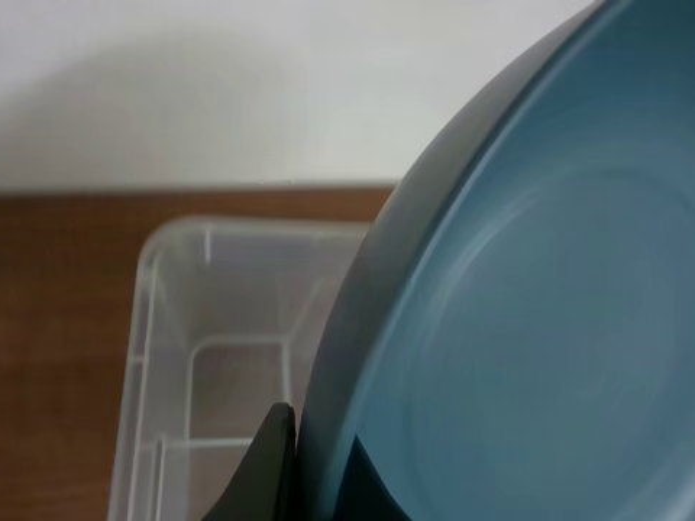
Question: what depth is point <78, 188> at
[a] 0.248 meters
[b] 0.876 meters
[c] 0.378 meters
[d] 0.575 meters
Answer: c

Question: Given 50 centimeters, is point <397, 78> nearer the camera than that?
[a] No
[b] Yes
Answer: b

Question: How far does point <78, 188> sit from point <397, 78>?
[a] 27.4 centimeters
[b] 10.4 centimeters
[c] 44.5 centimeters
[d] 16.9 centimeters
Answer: a

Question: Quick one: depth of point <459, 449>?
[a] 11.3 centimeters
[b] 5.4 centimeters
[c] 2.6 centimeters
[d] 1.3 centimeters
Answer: a

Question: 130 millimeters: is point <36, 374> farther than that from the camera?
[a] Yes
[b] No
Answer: a

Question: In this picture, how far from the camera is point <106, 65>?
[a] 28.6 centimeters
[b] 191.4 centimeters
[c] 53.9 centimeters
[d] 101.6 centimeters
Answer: a

